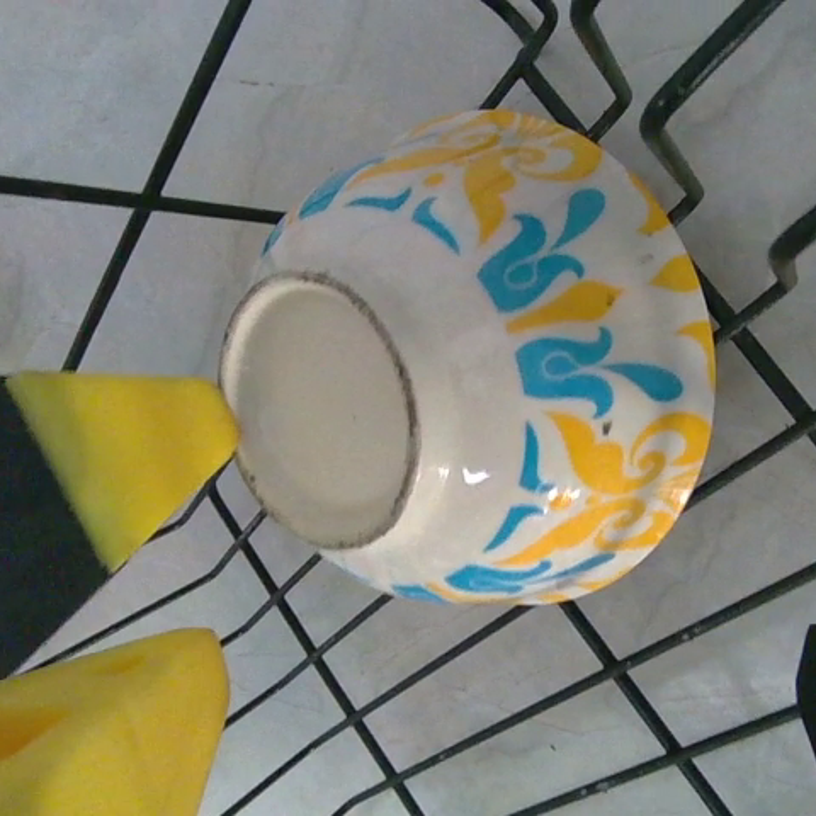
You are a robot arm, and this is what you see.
Question: Does the patterned bowl at column 466, row 373 measure less than 5 centimeters from side to side? Answer yes or no.
Answer: no

Question: How far away from the viewer does the patterned bowl at column 466, row 373 sit, in centimetres? No need to be exact. Answer in a sentence.
Answer: Relative to the camera, the patterned bowl at column 466, row 373 sits at a depth of 11 centimeters.

